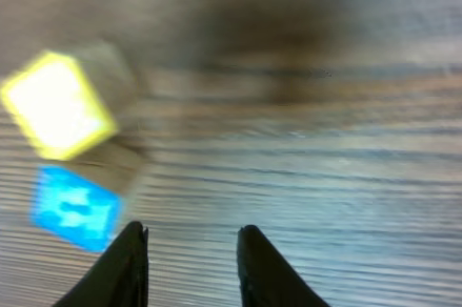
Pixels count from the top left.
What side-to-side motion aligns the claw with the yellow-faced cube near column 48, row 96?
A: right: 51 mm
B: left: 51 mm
B

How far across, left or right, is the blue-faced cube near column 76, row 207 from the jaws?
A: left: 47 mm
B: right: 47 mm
A

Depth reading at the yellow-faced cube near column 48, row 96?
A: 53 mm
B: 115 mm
B

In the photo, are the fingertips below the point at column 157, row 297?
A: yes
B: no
B

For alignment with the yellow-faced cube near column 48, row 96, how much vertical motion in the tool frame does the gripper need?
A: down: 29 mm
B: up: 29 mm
B

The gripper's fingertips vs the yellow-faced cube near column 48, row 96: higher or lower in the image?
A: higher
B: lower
B

